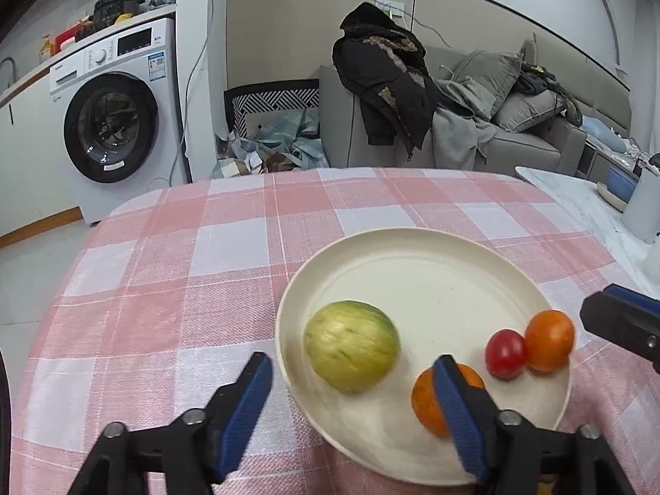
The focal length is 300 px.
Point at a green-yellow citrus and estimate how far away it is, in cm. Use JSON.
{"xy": [352, 347], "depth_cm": 13.8}
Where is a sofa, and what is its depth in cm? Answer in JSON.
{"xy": [522, 149], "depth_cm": 110.0}
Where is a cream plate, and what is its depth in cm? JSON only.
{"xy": [408, 236], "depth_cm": 24.3}
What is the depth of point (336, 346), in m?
0.138
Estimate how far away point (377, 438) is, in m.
0.140
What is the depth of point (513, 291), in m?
0.215
